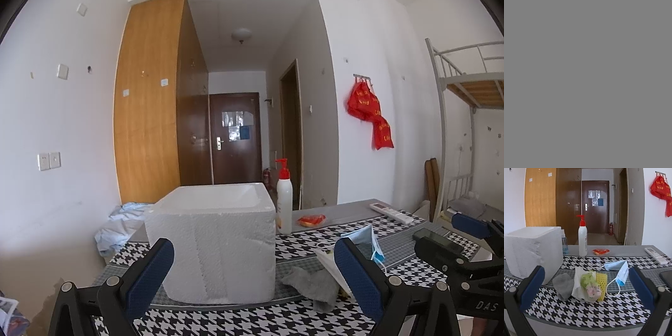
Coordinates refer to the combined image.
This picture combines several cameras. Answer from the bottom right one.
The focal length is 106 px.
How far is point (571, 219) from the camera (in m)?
2.543
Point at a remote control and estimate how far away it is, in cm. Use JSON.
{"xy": [655, 255], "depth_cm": 44.1}
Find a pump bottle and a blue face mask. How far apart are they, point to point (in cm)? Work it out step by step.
Pump bottle: pixel (582, 238), depth ≈ 48.8 cm
Blue face mask: pixel (623, 272), depth ≈ 33.0 cm
Difference across the image ≈ 18.1 cm
Depth difference = 48.8 - 33.0 = 15.8 cm
Distance = sqrt(difference across the image^2 + depth difference^2) = sqrt(18.1^2 + 15.8^2) = 24.0 cm
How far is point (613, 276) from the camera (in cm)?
35.5
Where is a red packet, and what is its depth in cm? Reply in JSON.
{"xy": [601, 252], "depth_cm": 51.7}
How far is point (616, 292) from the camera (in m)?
0.276
